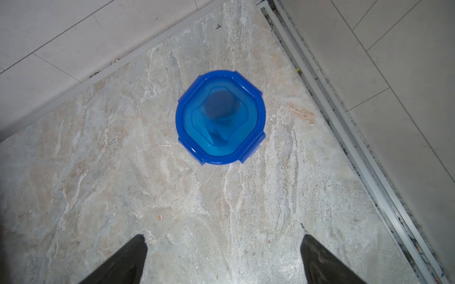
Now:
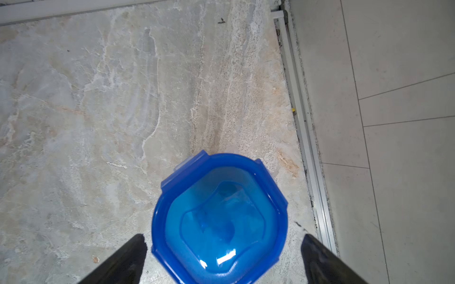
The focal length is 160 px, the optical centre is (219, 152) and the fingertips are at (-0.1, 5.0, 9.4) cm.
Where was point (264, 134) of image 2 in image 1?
[272, 94]
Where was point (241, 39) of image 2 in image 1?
[235, 32]
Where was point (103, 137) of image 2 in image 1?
[154, 128]
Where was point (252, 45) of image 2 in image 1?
[245, 32]
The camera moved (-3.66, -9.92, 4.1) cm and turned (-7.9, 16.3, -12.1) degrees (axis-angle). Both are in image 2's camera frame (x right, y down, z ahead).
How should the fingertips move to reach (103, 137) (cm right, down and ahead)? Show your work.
Match in image 1: (154, 128)
Lens distortion: small
Corrected for the turn = (154, 128) rotated by (7.9, -16.3, 12.1) degrees = (99, 76)
Parallax in y = 76 - 137 = -61 px
Pixels from centre = 76 - 152 = -76 px
Depth = (focal length * move down - pixels from centre * move ahead) / parallax = (160 * (-9.92) - (-76) * 4.1) / (-61) = (-1587.2 - (-311.6)) / (-61) = -1275.6 / (-61) = 20.9 cm
Right of the camera = (x - centre x) * depth / focal length = (103 - 219) * 20.9 / 160 = -15.2 cm
Down from the camera = (y - centre y) * depth / focal length = (137 - 152) * 20.9 / 160 = -2.0 cm
Offset = (right, down, depth) - fingertips = (-15.2, -2.0, 20.9) - (-0.1, 5.0, 9.4) = (-15.1, -7.0, 11.5) cm
Would closing now pinch that exact spot? no
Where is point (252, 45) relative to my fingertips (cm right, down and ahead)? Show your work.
Match in image 1: (245, 32)
Lens distortion: small, but non-square pixels can throw off triangulation
Estimated depth: about 24.7 cm
Right of the camera: about 5.2 cm
Down from the camera: about -15.5 cm
Offset = (right, down, depth) - fingertips = (5.2, -15.5, 24.7) - (-0.1, 5.0, 9.4) = (5.3, -20.5, 15.3) cm
Would closing now pinch that exact spot? no
